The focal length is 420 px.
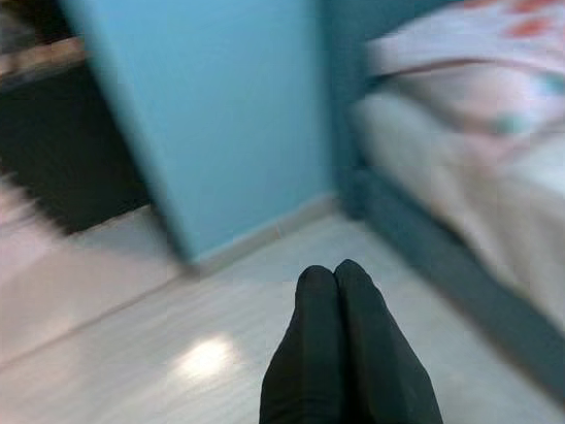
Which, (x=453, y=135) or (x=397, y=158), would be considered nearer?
(x=453, y=135)

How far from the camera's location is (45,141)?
3.102 ft

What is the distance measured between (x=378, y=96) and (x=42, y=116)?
0.701 meters

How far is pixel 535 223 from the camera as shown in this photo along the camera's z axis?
58.2cm

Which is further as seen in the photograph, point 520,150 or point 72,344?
point 72,344

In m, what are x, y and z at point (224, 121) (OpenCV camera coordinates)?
(-0.120, -0.187, 0.876)

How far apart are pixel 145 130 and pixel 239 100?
19.5 cm

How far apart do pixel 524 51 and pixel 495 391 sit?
2.019 ft

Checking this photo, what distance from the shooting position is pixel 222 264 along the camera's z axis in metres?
1.087

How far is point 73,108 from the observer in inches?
35.97

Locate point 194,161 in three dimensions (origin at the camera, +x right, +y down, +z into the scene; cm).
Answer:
(-18.5, -10.6, 89.5)

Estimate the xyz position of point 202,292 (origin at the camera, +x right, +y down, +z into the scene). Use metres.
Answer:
(-0.196, 0.198, 1.047)

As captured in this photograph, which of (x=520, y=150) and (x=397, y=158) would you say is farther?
(x=397, y=158)

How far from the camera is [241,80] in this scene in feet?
2.780

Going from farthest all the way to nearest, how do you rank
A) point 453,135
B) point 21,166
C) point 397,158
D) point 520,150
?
1. point 21,166
2. point 397,158
3. point 453,135
4. point 520,150

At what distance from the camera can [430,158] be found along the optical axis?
0.737 metres

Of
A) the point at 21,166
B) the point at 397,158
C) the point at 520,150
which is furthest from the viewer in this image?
the point at 21,166

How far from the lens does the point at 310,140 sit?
3.309 ft

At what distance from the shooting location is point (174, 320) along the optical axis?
993 mm

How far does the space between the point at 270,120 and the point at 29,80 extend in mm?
478

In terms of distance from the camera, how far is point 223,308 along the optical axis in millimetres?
1001

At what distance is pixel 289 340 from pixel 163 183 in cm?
85.5

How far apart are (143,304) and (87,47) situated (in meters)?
0.588
